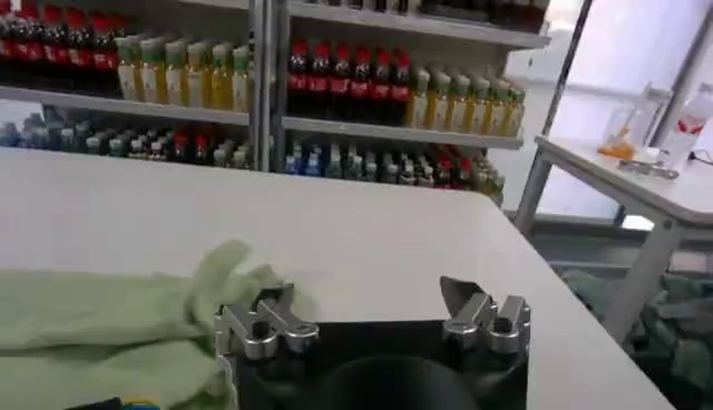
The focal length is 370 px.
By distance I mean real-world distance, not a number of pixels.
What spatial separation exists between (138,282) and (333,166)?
102.9cm

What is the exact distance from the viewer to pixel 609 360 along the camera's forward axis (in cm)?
32.8

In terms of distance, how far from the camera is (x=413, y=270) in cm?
41.9

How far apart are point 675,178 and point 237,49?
4.302 feet

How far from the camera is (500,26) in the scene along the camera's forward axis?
125.8 centimetres

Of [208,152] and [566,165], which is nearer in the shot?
[566,165]

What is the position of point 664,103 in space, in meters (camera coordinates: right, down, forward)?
(0.883, -0.317, 1.062)

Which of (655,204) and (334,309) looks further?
(655,204)

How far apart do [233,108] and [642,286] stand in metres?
1.258

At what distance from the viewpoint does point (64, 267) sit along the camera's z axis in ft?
1.129

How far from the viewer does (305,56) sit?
4.005 ft

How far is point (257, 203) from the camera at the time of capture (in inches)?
20.32

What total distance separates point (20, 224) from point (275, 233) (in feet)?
0.894

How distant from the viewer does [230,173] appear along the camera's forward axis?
596 mm

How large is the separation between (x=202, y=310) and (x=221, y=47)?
114.7cm

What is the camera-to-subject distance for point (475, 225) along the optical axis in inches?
21.34

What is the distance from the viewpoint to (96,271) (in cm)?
34.7

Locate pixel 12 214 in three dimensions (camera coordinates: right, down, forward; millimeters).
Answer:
(-395, 3, 414)

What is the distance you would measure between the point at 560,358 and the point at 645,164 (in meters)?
0.869

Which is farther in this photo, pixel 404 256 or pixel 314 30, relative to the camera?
pixel 314 30

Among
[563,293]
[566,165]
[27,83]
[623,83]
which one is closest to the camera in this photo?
[563,293]

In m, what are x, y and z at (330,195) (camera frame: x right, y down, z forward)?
(-0.048, -0.026, 0.572)

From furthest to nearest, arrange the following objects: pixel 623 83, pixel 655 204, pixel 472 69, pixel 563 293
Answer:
pixel 623 83 → pixel 472 69 → pixel 655 204 → pixel 563 293
